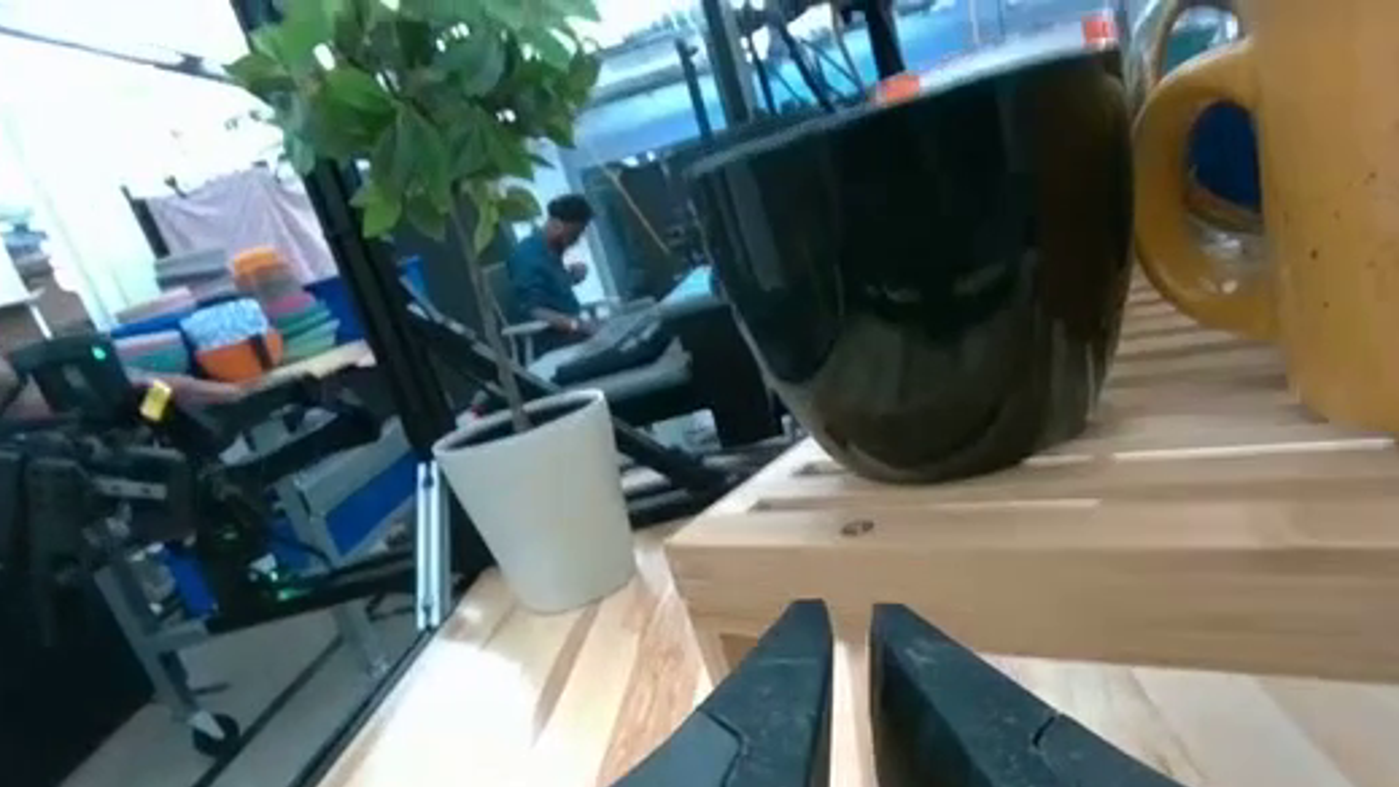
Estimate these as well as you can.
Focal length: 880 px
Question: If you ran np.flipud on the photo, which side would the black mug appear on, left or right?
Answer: right

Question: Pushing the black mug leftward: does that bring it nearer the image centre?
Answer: yes

